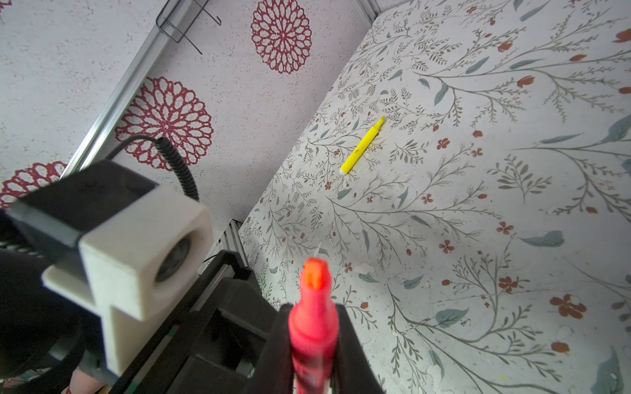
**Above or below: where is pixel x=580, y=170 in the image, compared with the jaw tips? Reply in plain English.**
Pixel x=580, y=170 appears above the jaw tips in the image.

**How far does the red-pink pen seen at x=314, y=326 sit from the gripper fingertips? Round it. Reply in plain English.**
3 centimeters from the fingertips.

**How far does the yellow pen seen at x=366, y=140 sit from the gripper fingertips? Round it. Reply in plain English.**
35 centimeters from the fingertips.

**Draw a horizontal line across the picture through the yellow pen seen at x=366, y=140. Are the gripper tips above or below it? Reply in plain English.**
In the picture, the gripper tips are below the yellow pen seen at x=366, y=140.

